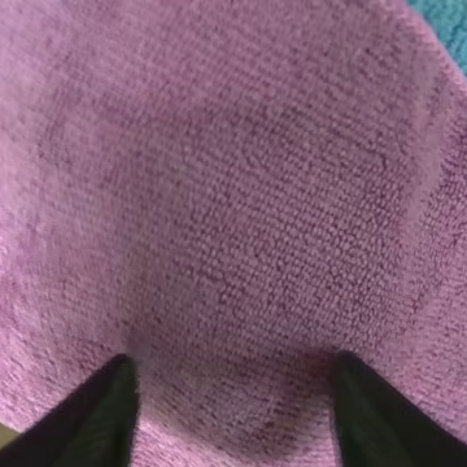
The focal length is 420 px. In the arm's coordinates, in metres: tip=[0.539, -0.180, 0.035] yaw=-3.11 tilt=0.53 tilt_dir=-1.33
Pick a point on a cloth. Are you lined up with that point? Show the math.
Cloth: pixel (213, 187)
Spot straight below the gripper: (228, 384)
Offset right in the image: about -0.003 m
Offset up in the image: about 0.044 m
Image right, in the arm's axes = (cos(yaw), sin(yaw)) = (cos(-3.11), sin(-3.11)) = (-1.000, -0.032)
Image up, in the arm's axes = (-sin(yaw), cos(yaw)) = (0.032, -1.000)
Move = offset right * image right + offset up * image up = -0.003 * (-1.000, -0.032) + 0.044 * (0.032, -1.000) = (0.004, -0.044) m
Target = tip + move = (0.539, -0.180) + (0.004, -0.044) = (0.543, -0.224) m
Length of the move = sqrt(0.004^2 + (-0.044)^2) = 0.044 m
Lined up (within 0.02 m)? 0.044 >= 0.02, so no
